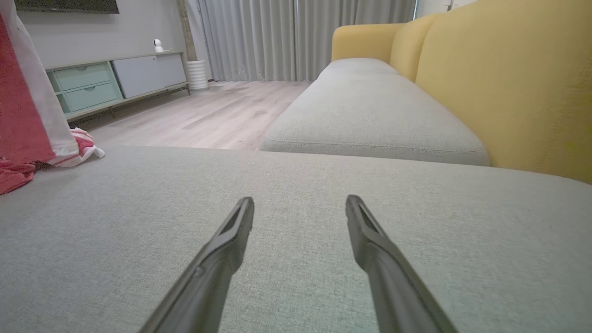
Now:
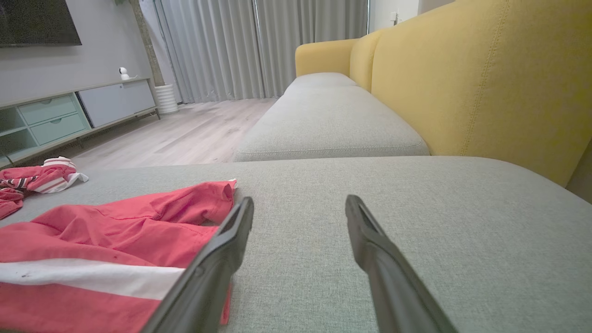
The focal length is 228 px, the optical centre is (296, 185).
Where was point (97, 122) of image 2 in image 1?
[129, 93]
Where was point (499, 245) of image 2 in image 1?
out of view
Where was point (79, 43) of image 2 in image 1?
[117, 12]
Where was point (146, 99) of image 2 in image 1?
[177, 74]
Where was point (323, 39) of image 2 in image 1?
[365, 22]
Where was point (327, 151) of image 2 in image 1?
[368, 147]
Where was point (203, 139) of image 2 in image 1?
[230, 119]
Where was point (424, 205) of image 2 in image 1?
[516, 243]
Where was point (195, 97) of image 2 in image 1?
[226, 75]
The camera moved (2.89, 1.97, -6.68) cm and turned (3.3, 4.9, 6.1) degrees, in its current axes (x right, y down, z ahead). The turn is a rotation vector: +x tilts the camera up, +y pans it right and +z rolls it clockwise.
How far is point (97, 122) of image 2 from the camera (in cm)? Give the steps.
Match in image 1: (129, 93)
Lens distortion: small
Corrected for the turn = (129, 93) rotated by (-3.3, -4.9, -6.1) degrees = (92, 122)
Parallax in x = 92 - 97 = -5 px, too small to triangulate
Estimated depth ≈ 202.5 cm
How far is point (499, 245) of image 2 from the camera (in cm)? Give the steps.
Match in image 1: out of view, so can't triangulate
Estimated depth ≈ 21.8 cm
